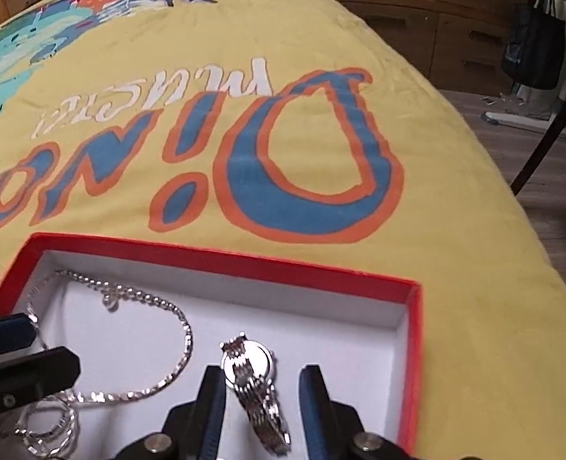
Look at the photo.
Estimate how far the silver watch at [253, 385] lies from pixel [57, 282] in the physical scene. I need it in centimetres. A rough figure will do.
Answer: 14 cm
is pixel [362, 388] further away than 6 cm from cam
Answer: Yes
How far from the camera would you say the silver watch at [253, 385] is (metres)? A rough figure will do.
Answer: 0.14 m
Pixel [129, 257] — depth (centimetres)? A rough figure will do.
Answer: 16 cm
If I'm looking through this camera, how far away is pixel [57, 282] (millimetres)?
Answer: 184 mm
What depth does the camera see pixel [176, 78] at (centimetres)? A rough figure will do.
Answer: 37 cm
